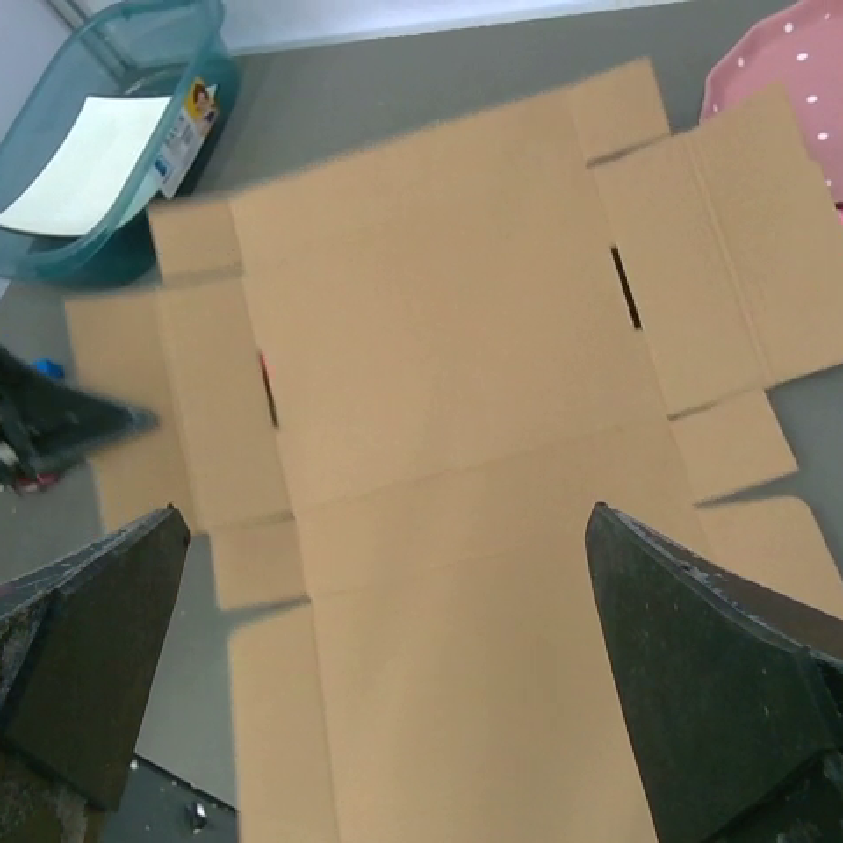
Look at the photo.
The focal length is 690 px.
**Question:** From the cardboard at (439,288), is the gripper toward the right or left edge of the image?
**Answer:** left

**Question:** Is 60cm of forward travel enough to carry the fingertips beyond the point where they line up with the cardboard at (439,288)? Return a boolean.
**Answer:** true

